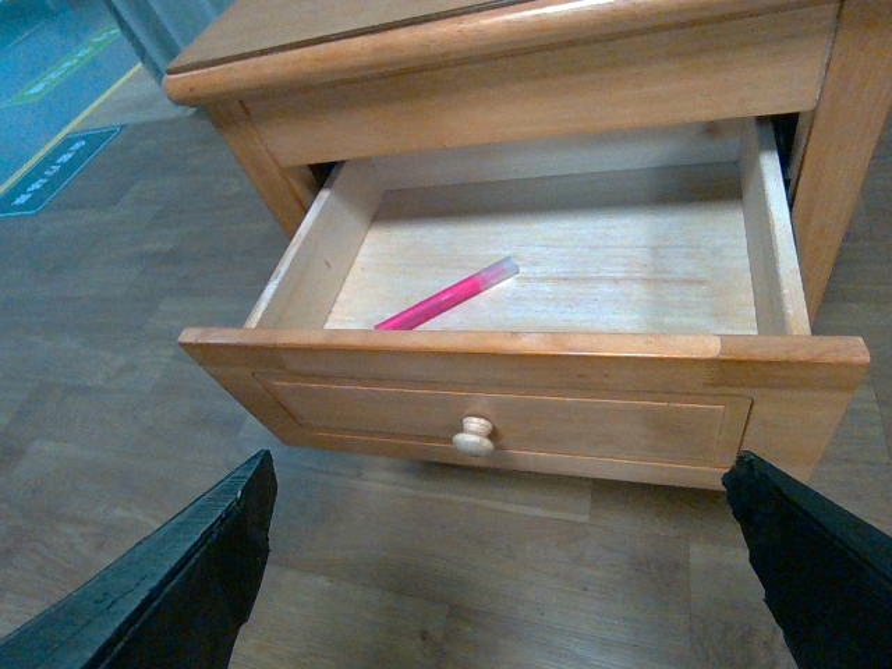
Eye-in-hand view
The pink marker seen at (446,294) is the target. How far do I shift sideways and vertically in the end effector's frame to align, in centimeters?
It's 1 cm to the left and 12 cm down in the gripper's frame.
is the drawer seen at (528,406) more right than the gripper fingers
yes
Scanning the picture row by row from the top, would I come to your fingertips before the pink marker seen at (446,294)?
No.
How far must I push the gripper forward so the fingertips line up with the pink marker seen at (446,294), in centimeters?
34 cm ahead.
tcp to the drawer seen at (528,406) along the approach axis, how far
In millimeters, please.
176 mm.
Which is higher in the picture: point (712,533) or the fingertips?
In the picture, the fingertips appear higher than point (712,533).
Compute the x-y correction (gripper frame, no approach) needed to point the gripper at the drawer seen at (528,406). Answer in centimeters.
In the end effector's frame, pointing the fingers straight at the drawer seen at (528,406) calls for a shift of 4 cm to the right and 12 cm down.
